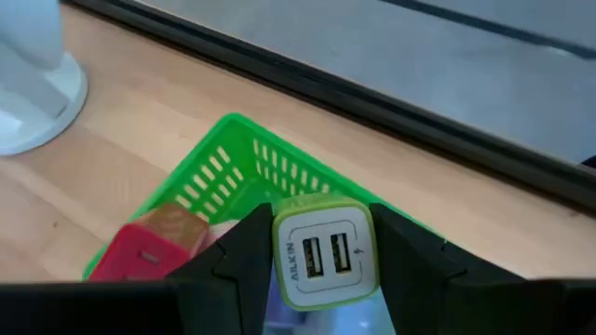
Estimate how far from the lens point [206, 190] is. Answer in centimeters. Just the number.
18
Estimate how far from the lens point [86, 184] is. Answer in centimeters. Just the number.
22
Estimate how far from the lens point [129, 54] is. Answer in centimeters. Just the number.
27
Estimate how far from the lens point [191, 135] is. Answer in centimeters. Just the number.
23
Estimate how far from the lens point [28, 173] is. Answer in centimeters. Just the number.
23
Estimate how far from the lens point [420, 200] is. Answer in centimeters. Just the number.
20
